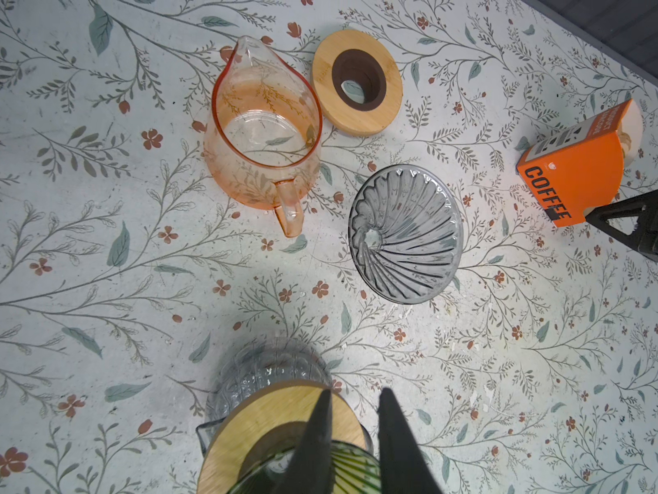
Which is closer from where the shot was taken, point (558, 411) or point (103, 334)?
point (103, 334)

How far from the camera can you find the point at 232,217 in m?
0.274

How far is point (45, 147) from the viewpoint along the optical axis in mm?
242

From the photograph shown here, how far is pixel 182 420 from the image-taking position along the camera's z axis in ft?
0.837

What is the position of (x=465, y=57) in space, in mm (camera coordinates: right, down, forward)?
(183, -237, 355)

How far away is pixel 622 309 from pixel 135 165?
0.686 meters

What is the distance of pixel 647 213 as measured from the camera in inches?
10.70

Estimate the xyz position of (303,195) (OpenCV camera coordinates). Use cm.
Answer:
(-2.5, -4.9, 28.7)

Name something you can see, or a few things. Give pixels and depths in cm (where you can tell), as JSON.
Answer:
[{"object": "orange glass jug", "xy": [263, 133]}, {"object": "wooden collar", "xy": [251, 423], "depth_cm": 16.7}]

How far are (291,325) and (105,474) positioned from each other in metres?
0.177

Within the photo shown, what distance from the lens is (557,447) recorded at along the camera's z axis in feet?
1.187

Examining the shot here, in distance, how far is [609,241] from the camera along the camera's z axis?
16.27 inches

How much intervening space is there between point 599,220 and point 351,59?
0.354 m

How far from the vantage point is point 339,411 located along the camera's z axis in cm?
18.0

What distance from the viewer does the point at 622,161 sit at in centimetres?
27.2

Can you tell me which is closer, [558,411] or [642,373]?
[558,411]

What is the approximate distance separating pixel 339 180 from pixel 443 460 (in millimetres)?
328

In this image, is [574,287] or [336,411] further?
[574,287]
